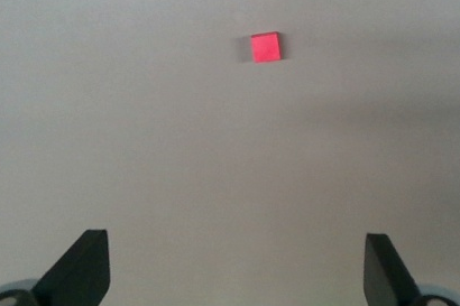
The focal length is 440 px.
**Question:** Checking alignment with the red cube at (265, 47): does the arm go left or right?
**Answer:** right

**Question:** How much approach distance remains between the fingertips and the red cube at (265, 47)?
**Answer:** 0.431 metres

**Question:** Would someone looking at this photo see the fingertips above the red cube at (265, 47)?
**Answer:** no

